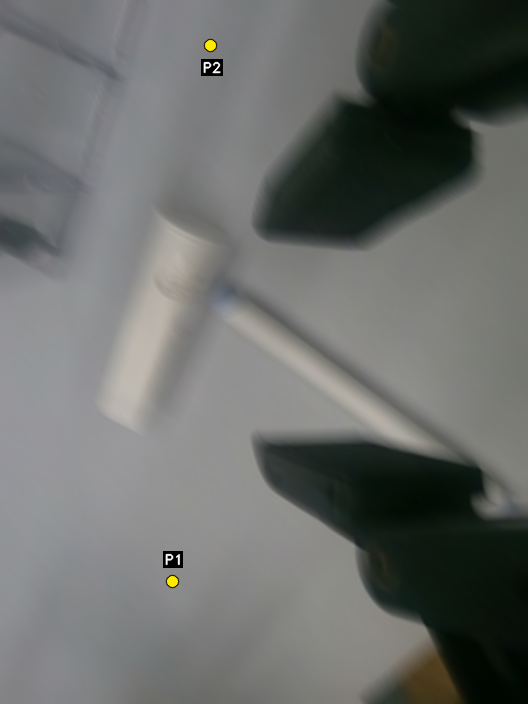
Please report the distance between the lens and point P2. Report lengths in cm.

17.1 cm or so.

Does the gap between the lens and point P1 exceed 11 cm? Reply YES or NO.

YES

